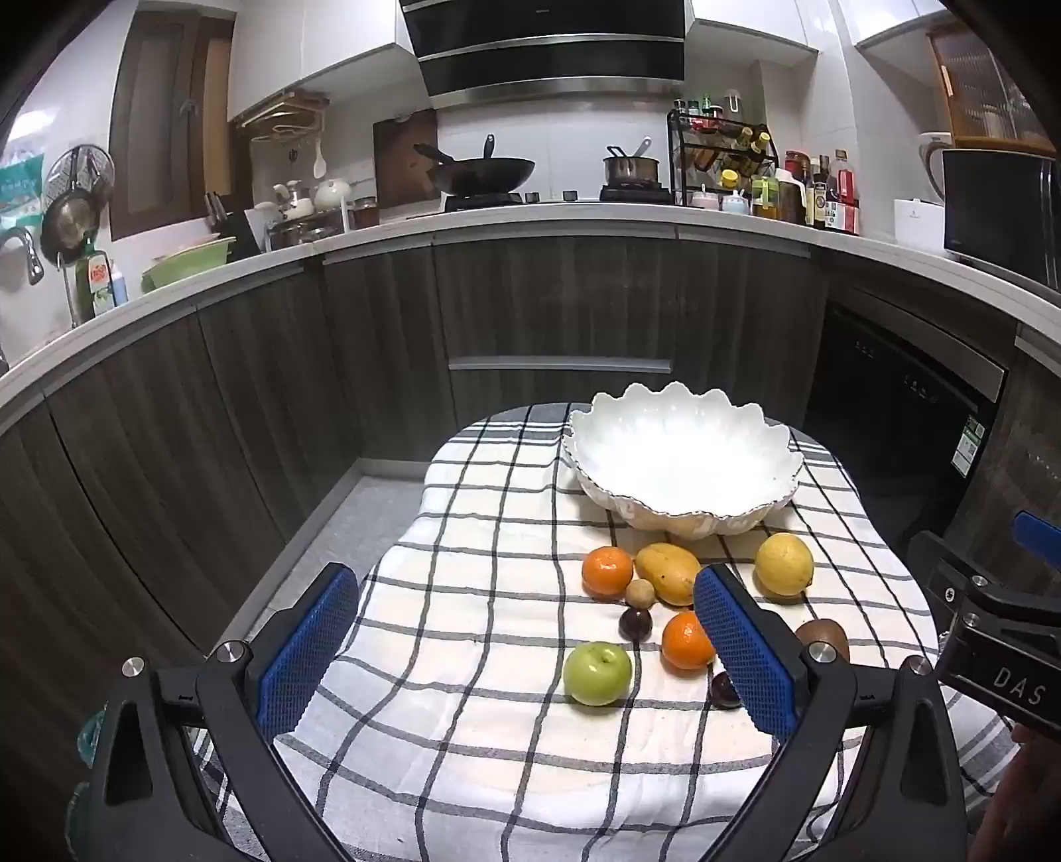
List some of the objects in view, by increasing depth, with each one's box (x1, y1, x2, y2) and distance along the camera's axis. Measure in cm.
brown kiwi: [795, 619, 850, 661]; 22.1 cm
dark purple round fruit: [710, 671, 741, 709]; 22.8 cm
green apple: [563, 642, 633, 706]; 23.5 cm
orange fruit: [661, 610, 716, 670]; 25.4 cm
yellow lemon: [755, 533, 814, 597]; 29.4 cm
dark purple round fruit: [619, 607, 653, 641]; 29.4 cm
small tan round fruit: [625, 578, 656, 609]; 31.9 cm
yellow mango: [635, 542, 702, 607]; 32.2 cm
orange fruit: [582, 546, 633, 597]; 33.2 cm
white scalloped bowl: [563, 382, 803, 539]; 50.0 cm
metal saucepan: [603, 137, 658, 186]; 90.9 cm
black frying pan: [413, 135, 534, 197]; 93.9 cm
metal saucepan: [267, 208, 343, 251]; 123.8 cm

